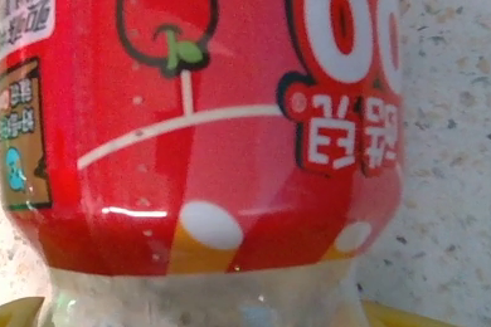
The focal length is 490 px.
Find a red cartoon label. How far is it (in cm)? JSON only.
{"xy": [217, 66], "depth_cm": 6.1}
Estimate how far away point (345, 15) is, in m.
0.067
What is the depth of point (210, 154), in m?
0.061
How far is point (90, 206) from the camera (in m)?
0.063
